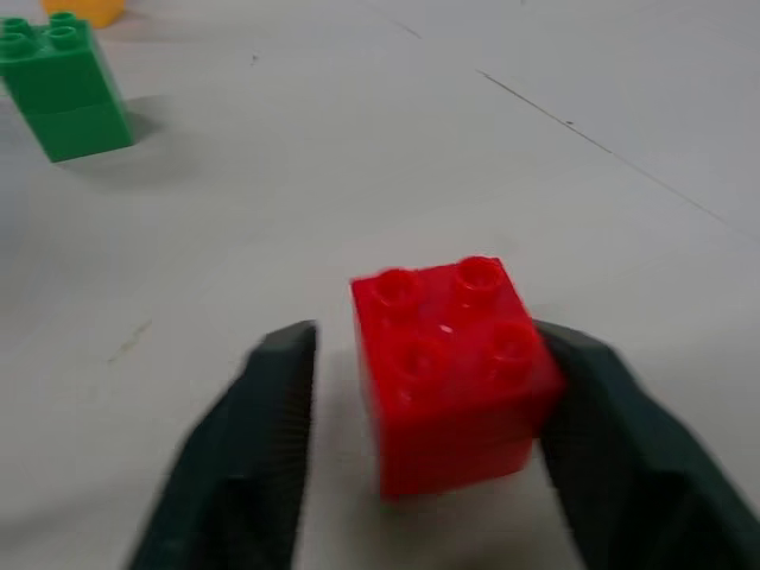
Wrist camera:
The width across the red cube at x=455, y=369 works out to 32 mm.
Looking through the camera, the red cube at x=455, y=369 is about 78 mm away.
